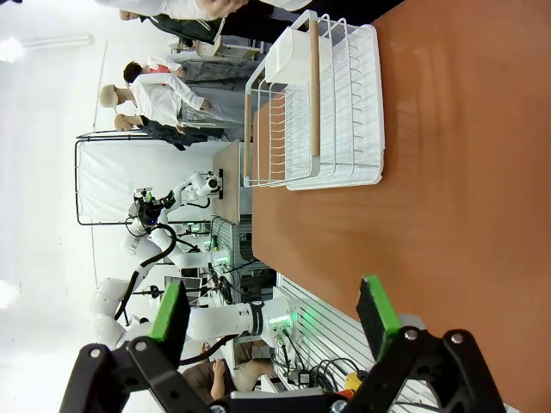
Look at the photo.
**Question:** How far back from the lens is point x=345, y=258?
**Answer:** 0.65 m

**Question:** how about point x=102, y=176, is it farther than 6 m from the camera
True or false?
**Answer:** false

**Question:** Which is the closer of the two, point x=187, y=55 or point x=266, y=278?
**Answer:** point x=266, y=278

**Question:** Point x=187, y=55 from point x=108, y=154, distance?
**Answer:** 1.52 m

**Question:** Depth reading at point x=108, y=154?
**Answer:** 2.95 m

**Question:** Give me the depth of point x=214, y=212.
**Answer:** 2.82 m

**Question:** So how far away from us is point x=65, y=334 in this picture?
**Answer:** 3.62 m

